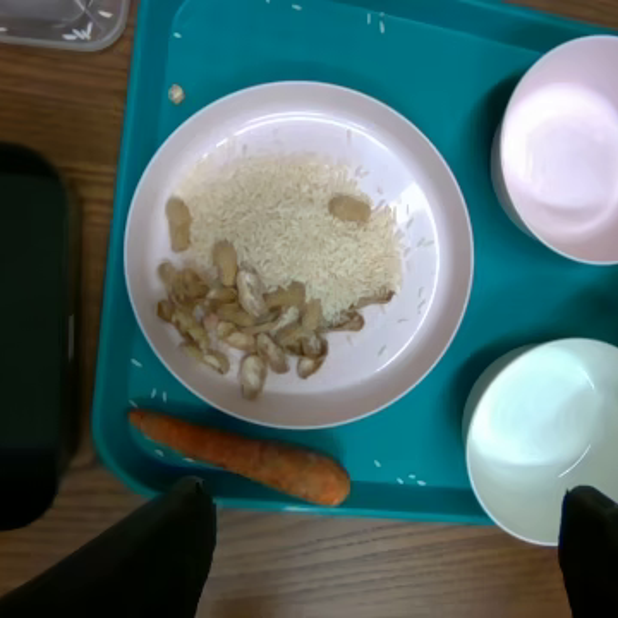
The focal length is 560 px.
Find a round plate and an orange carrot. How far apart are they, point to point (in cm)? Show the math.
Round plate: at (287, 117), depth ≈ 30.1 cm
Orange carrot: at (290, 469), depth ≈ 30.3 cm
Offset across the image ≈ 19.1 cm
Depth offset = 30.3 - 30.1 = 0.2 cm
Total distance = sqrt(offset across the image^2 + depth offset^2) = sqrt(19.1^2 + 0.2^2) = 19.1 cm
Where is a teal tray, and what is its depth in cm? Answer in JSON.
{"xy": [450, 54], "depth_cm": 32.2}
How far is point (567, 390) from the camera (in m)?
0.35
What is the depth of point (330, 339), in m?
0.32
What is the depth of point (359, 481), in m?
0.34
